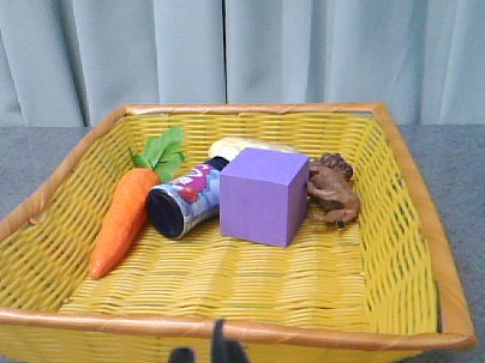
Comparing how far the toy carrot @ (x=125, y=212) and the yellow basket @ (x=10, y=244) are from the camera, the farther is the toy carrot.
The purple block @ (x=263, y=195) is approximately 75 mm in width.
The camera sees the small can @ (x=186, y=195) at a depth of 494 mm.
The scene depth at the purple block @ (x=263, y=195) is 473 mm.
